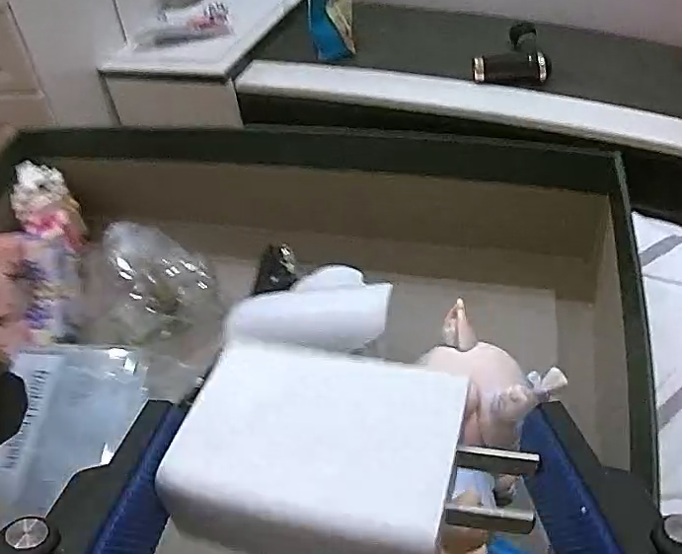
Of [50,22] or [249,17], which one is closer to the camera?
[50,22]

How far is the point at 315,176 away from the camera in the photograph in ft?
0.82

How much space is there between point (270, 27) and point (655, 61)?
0.72 metres

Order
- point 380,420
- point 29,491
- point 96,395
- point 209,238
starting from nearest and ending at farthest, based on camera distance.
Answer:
1. point 380,420
2. point 29,491
3. point 96,395
4. point 209,238

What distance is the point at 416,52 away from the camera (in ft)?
3.30

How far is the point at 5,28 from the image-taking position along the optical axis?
2.807 feet

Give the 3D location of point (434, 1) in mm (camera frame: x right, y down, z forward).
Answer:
(188, -555, 1129)

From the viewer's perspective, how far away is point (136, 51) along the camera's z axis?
1073 millimetres

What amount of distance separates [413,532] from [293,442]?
0.03 meters

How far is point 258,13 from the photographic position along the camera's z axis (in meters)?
1.10

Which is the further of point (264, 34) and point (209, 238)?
point (264, 34)

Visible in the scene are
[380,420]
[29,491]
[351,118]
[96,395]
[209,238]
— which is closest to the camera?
[380,420]

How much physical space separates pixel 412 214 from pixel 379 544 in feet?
0.58

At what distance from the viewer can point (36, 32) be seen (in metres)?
0.90

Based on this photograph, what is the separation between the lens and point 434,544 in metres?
0.09

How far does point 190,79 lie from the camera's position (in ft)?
3.31

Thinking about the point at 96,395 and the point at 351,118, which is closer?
the point at 96,395

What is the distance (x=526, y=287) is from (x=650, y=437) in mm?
110

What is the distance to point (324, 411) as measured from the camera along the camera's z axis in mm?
102

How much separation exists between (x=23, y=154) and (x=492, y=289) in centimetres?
23.2

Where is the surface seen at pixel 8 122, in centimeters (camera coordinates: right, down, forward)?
(-65.3, -29.8, 103.9)

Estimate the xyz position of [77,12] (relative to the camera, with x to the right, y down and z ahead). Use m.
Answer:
(-0.491, -0.487, 0.977)

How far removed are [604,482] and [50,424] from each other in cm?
16.7
